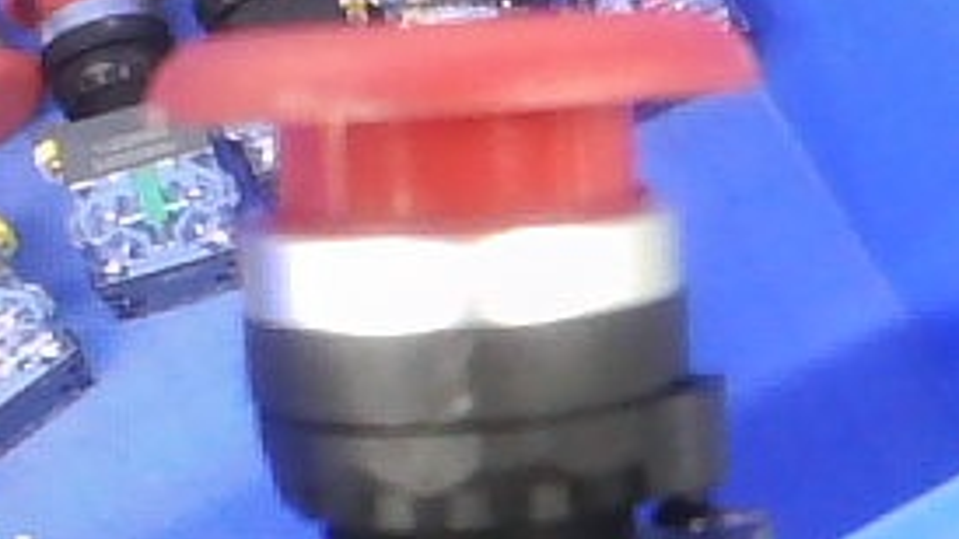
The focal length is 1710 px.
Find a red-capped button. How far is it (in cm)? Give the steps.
Pixel: (495, 120)
Endpoints: (451, 30), (462, 229)
Size in pixels = √((462 − 451)² + (229 − 30)²) = 199 px
Actual size ≈ 1.1 cm
Distance from the camera = focal length × actual size ÷ size in pixels = 1710 × 1.1 ÷ 199 = 9.5 cm
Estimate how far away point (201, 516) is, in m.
0.38
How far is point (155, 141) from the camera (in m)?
0.37
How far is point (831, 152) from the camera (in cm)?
39.2
